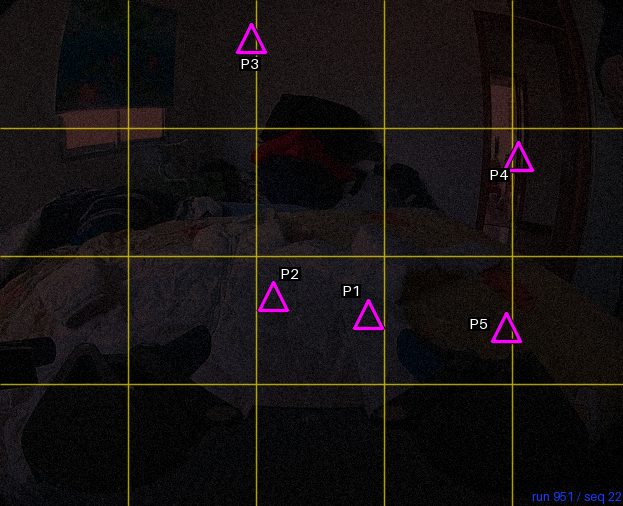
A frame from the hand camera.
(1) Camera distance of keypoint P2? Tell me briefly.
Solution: About 17.1 inches from the camera.
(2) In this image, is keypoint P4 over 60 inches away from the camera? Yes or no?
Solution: Yes.
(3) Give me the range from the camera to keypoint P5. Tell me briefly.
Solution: 13.3 inches or so.
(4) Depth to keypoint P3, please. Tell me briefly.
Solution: About 87.8 inches.
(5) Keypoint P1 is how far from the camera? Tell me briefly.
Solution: 14.5 inches, roughly.
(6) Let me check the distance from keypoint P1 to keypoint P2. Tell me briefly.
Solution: Roughly 5.8 inches.
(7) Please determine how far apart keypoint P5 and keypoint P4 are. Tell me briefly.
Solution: Best guess: 153.3 inches.
